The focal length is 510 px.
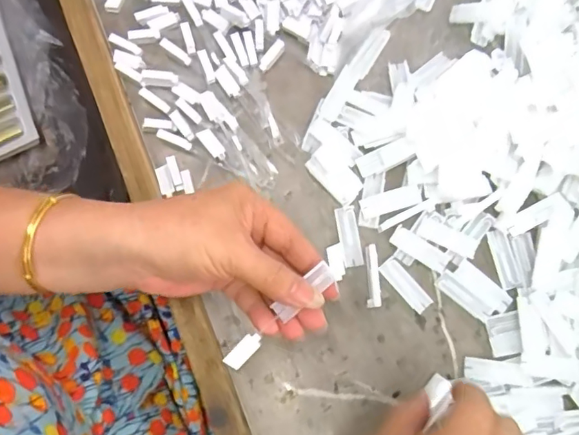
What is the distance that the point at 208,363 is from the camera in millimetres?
320

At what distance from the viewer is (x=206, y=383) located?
12.53 inches

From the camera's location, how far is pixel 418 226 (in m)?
0.359

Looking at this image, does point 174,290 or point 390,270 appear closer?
point 174,290

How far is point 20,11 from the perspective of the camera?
1.998 feet

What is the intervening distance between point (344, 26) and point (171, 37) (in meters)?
0.132

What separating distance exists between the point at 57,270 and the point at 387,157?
0.225 metres

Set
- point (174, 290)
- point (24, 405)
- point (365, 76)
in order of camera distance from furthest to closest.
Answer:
point (365, 76) → point (174, 290) → point (24, 405)

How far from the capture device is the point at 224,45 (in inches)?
15.15

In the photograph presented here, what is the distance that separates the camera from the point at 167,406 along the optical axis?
1.250ft

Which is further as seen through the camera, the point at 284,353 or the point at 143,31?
the point at 143,31

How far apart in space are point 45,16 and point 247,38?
1.214 ft

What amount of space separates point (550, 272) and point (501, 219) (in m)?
0.047

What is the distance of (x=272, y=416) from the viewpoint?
0.338 metres

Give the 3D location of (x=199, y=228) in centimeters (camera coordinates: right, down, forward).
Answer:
(-4.8, 0.6, 27.5)

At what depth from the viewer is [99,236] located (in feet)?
0.893

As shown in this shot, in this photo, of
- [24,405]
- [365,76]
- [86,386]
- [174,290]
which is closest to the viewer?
[24,405]

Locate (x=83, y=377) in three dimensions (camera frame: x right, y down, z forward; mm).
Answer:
(-137, 106, 339)

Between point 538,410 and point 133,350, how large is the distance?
11.30 inches

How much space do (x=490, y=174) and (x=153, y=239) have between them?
231 millimetres

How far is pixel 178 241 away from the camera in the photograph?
273mm

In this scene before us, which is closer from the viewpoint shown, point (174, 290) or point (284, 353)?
point (174, 290)

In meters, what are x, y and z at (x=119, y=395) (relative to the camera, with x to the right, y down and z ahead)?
(-0.121, 0.126, 0.362)
